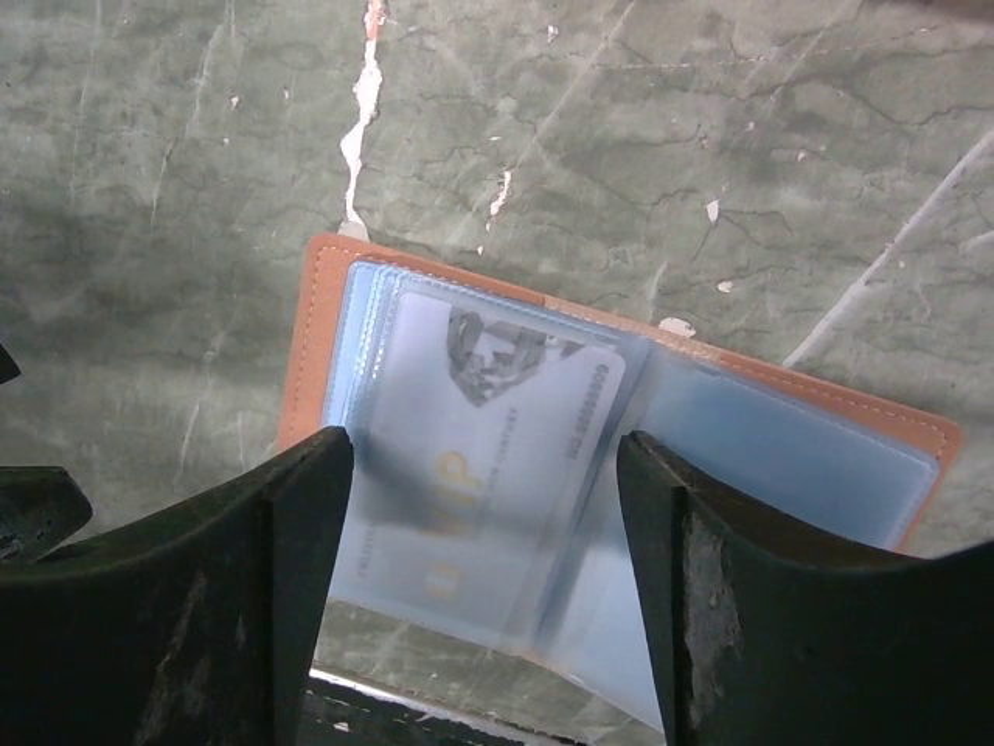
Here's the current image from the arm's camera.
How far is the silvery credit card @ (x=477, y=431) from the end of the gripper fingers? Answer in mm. 5
